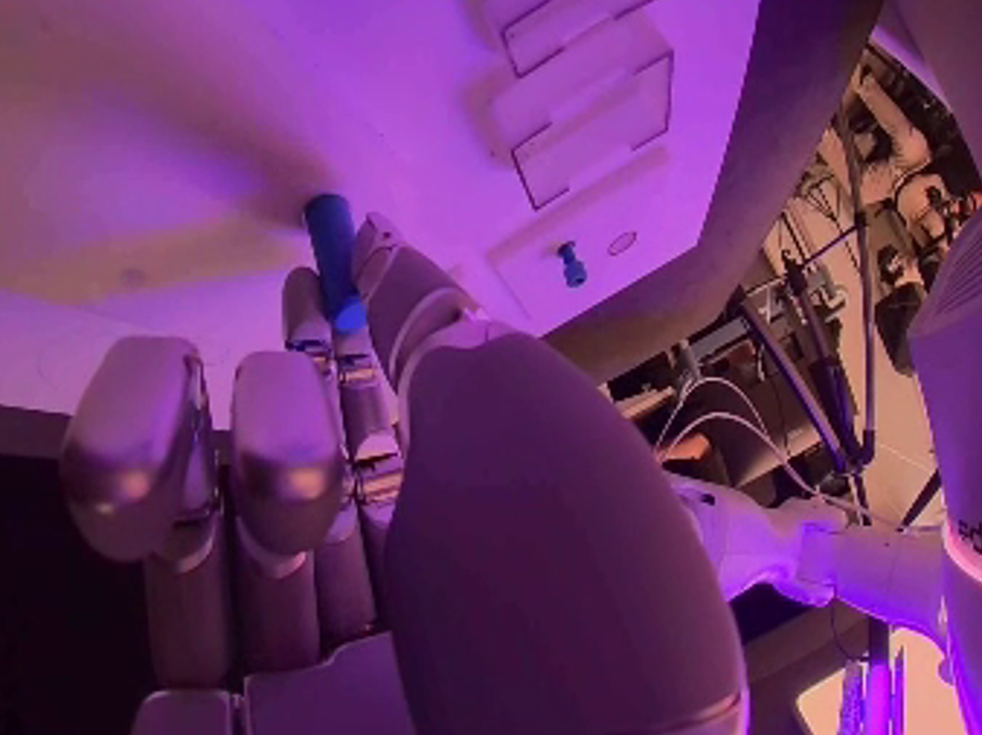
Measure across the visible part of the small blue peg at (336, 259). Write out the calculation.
Physical size ≈ 4.3 cm
Edges: (322, 195), (351, 325)
Apparent size = √((351 − 322)² + (325 − 195)²) = 133 px
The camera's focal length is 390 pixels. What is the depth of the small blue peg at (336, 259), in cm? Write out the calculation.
Distance = focal length × physical size ÷ apparent size = 390 × 4.3 ÷ 133 = 12.6 cm
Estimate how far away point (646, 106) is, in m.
0.12
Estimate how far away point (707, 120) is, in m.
0.16
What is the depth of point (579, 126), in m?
0.13
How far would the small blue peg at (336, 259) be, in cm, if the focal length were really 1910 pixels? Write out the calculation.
Distance = focal length × physical size ÷ apparent size = 1910 × 4.3 ÷ 133 = 61.8 cm
